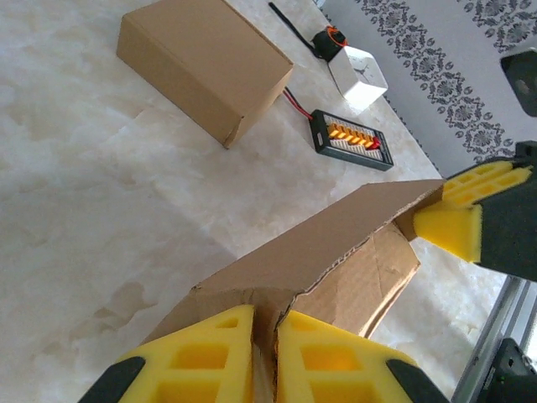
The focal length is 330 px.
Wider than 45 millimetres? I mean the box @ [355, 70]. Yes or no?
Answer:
yes
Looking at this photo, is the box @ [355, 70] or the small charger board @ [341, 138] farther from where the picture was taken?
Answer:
the box
